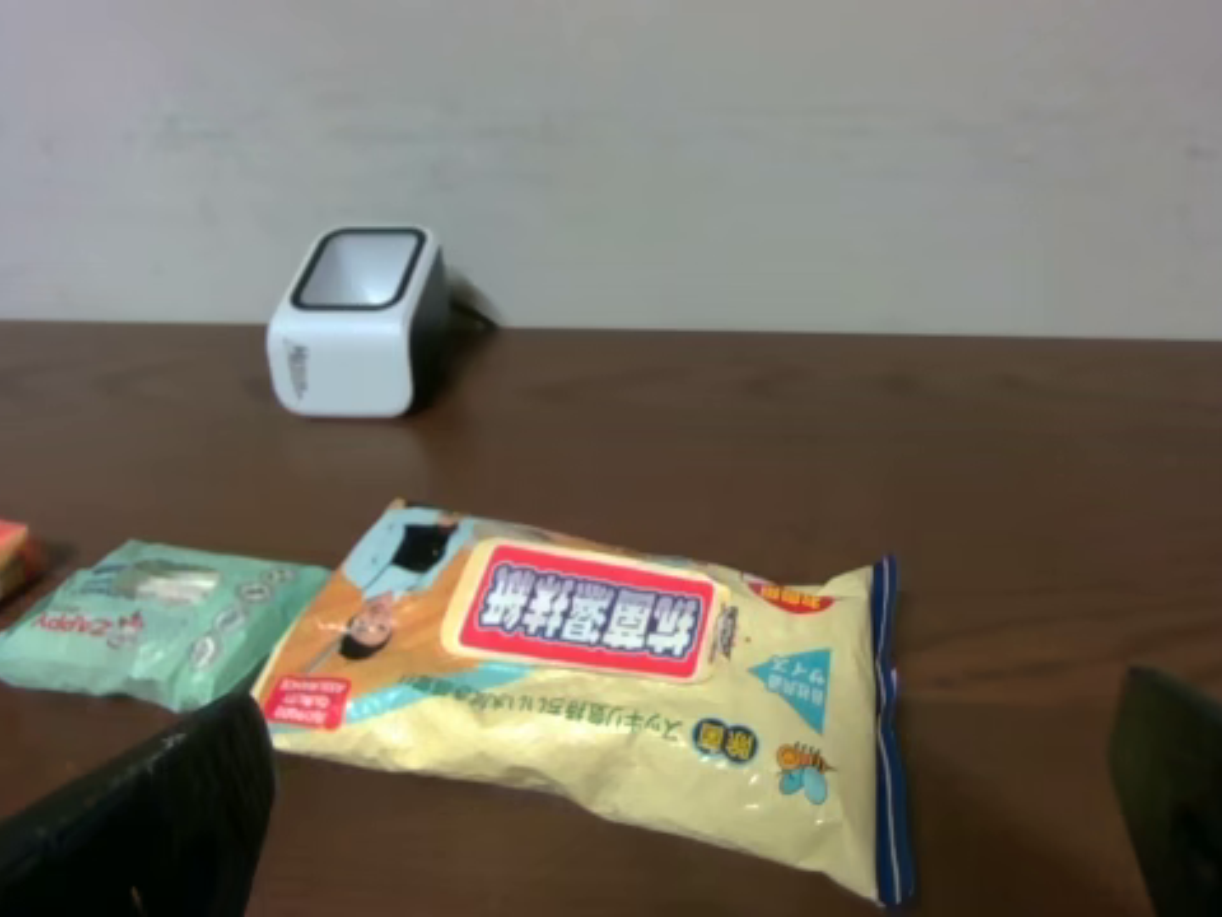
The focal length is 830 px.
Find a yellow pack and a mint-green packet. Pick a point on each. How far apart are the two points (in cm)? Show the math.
Yellow pack: at (510, 653), depth: about 27.1 cm
Mint-green packet: at (159, 625), depth: about 30.4 cm
Difference in the image plane: about 13.7 cm
Depth difference = 30.4 - 27.1 = 3.3 cm
Total distance = sqrt(difference in the image plane^2 + depth difference^2) = sqrt(13.7^2 + 3.3^2) = 14.1 cm
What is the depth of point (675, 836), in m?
0.26
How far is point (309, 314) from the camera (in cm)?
47.8
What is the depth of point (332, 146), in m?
0.56
